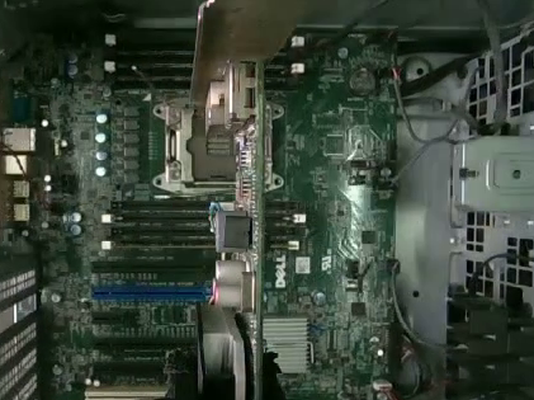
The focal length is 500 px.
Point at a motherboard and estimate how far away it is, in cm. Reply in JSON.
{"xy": [126, 198], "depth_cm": 39.4}
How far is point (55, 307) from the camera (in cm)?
39.7
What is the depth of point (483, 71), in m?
0.383
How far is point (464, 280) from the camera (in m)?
0.406
